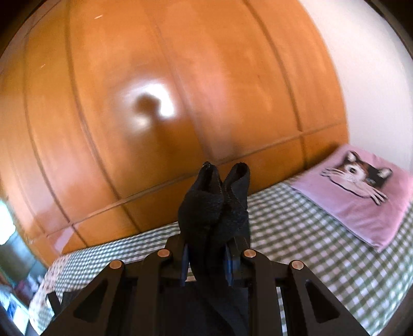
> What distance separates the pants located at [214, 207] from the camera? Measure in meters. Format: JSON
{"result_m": 0.092}
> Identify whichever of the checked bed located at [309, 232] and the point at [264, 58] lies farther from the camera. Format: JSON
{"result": "point at [264, 58]"}
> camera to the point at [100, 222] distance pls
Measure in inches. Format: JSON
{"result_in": 22.5}
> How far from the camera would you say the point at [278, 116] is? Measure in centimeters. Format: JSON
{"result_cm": 48.6}
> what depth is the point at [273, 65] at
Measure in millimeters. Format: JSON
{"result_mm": 430}
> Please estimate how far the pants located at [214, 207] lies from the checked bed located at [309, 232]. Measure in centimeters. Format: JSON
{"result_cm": 35.6}
